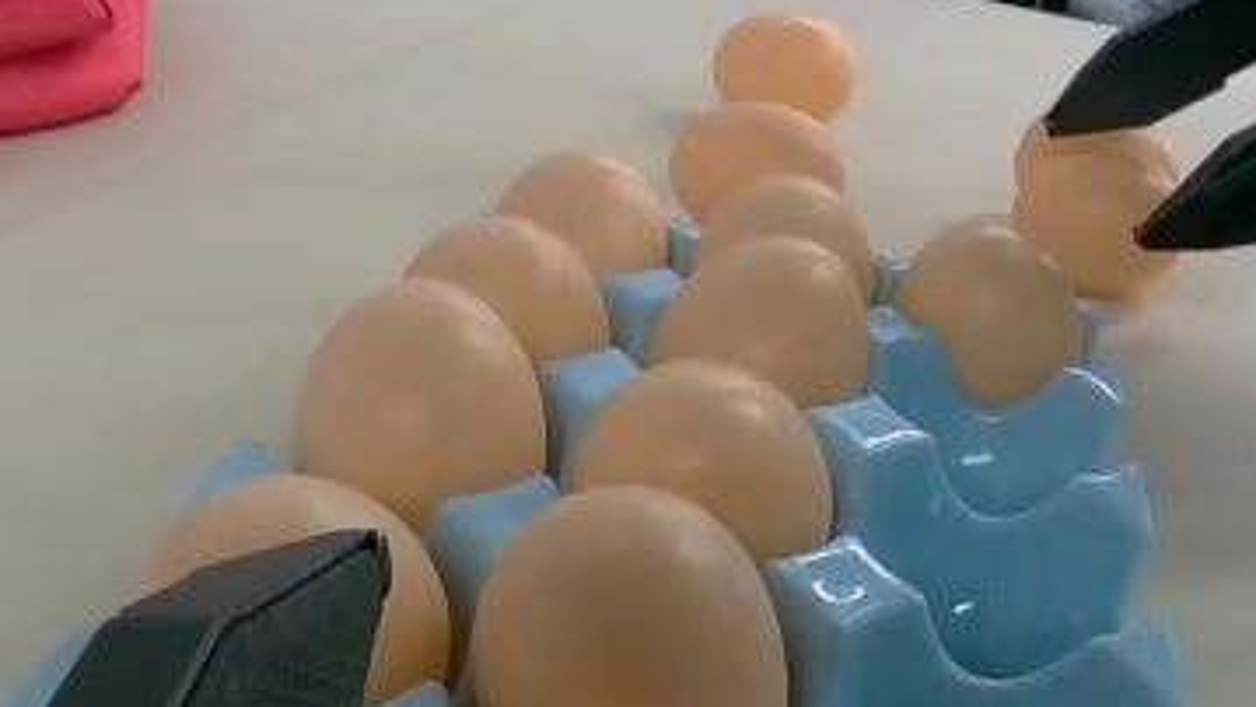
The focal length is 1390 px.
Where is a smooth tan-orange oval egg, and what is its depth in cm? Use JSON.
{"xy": [393, 369], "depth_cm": 18.5}
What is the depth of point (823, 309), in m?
0.224
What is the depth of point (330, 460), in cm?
18.2
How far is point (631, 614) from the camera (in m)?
0.144
